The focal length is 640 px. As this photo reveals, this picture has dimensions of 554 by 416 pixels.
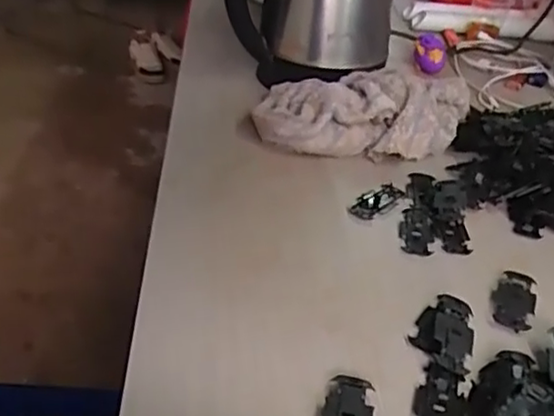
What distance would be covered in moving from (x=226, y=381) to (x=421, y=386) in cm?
12.5

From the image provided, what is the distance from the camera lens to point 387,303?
0.462m

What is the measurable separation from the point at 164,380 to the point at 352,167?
1.023 feet

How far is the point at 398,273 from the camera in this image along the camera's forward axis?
1.632ft

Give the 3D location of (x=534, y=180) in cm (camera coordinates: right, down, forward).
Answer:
(23.8, -2.5, 57.5)

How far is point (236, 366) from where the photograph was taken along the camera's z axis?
1.355 ft

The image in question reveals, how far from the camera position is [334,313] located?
455mm

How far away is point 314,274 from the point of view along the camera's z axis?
489mm

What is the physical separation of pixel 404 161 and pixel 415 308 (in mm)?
215

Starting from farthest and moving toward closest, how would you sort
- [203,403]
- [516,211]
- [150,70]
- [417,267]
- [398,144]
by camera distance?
[150,70]
[398,144]
[516,211]
[417,267]
[203,403]

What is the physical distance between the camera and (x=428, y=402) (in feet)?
1.303

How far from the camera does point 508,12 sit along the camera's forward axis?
0.982 m

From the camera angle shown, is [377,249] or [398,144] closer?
[377,249]

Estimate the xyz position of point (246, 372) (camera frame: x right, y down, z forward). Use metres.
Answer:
(-0.019, 0.105, 0.410)

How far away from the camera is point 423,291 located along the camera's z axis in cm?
48.1

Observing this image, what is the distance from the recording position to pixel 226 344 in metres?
0.426

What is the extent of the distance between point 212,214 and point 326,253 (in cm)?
10.0

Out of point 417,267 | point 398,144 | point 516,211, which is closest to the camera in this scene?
point 417,267

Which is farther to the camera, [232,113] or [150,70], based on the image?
[150,70]

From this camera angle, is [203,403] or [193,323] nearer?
[203,403]

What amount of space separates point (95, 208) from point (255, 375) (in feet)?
4.633

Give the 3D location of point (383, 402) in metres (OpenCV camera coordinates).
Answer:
(0.066, 0.120, 0.391)

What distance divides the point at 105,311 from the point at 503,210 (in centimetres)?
95.0
